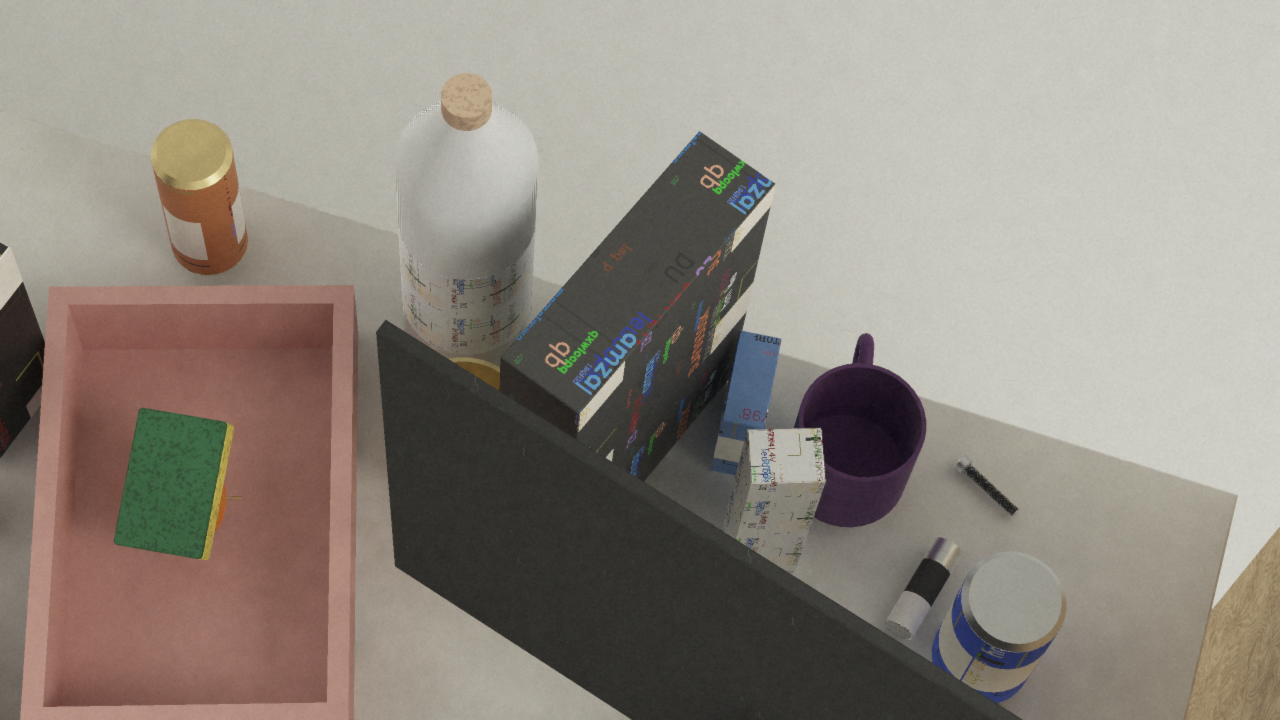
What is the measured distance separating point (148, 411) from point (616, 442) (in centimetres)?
30.2

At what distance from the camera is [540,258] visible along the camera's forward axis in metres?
2.54

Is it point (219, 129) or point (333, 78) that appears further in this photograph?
point (333, 78)

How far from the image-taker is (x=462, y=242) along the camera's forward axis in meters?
1.58

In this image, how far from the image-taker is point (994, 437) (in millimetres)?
1777

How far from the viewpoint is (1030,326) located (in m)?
2.54

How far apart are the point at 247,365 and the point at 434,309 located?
0.528 feet

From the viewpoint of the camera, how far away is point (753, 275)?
1.64 metres

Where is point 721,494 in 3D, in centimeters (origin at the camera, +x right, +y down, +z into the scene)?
(5.5, 9.1, 174.7)

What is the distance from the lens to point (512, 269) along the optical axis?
1.64m

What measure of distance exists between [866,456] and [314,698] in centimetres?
40.7

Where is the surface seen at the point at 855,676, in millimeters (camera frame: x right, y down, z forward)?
(105, 154, 1253)

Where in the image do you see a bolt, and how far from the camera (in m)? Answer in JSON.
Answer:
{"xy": [985, 484], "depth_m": 1.752}

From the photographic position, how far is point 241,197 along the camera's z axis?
1.82 m

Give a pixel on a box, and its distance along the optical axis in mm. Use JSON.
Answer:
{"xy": [649, 313], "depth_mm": 1487}

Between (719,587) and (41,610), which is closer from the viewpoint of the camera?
(719,587)

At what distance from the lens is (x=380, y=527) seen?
1.72 metres

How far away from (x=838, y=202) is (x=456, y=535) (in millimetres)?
1205

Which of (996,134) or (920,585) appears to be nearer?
(920,585)
